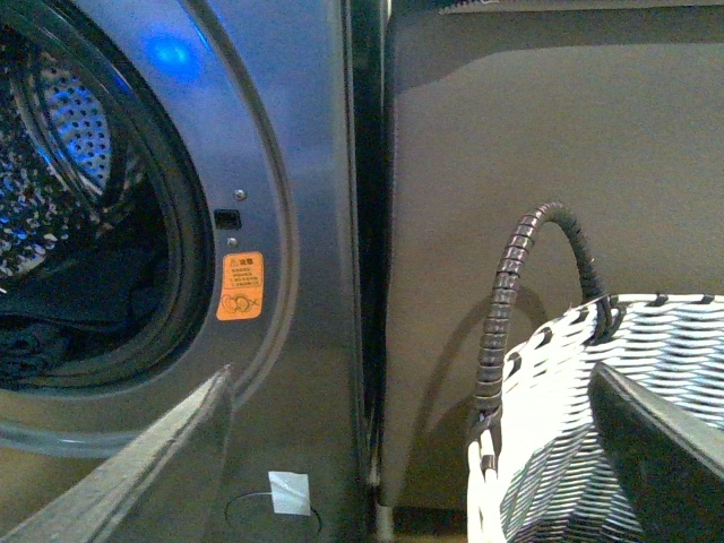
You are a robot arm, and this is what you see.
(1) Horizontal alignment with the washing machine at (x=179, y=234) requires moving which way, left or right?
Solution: Left
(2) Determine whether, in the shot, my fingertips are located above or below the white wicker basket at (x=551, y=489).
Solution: Above
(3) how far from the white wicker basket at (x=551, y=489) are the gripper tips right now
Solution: Approx. 38.8 cm
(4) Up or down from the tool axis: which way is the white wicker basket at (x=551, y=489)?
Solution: Down
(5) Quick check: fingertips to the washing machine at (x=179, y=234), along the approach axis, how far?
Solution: Approx. 23.9 cm
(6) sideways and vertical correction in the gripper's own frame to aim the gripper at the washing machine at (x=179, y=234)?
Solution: Left by 14.9 cm, down by 7.5 cm
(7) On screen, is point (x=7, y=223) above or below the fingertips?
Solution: Above
